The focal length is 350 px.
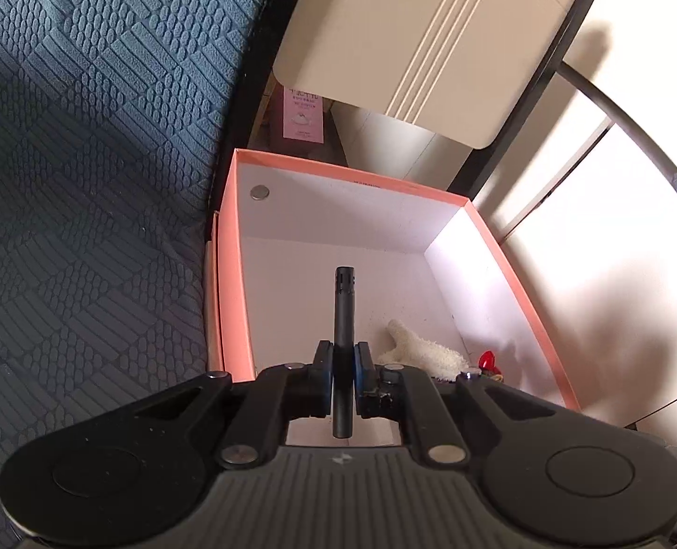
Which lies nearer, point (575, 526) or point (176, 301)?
point (575, 526)

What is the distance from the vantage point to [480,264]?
418 mm

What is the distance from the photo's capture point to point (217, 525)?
4.1cm

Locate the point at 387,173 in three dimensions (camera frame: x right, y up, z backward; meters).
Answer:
(0.138, 0.285, -0.956)

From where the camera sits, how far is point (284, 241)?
1.374 ft

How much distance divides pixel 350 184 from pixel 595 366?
1.363ft

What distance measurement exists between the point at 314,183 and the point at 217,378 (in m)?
0.298

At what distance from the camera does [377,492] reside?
0.165ft

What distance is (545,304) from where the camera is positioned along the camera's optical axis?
18.46 inches

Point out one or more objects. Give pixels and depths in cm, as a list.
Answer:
- slim black mic-like stick (343, 344): 13.2 cm

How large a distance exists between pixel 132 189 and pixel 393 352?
33.8cm

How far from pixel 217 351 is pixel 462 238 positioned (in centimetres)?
33.4

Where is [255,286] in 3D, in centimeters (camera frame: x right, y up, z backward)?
(-8.8, -1.3, -36.4)

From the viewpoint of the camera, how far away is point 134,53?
22.8cm

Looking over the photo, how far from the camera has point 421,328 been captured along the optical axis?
0.426m

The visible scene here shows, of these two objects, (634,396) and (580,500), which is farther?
(634,396)

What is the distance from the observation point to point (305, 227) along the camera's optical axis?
412 mm

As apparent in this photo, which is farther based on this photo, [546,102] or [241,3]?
[546,102]
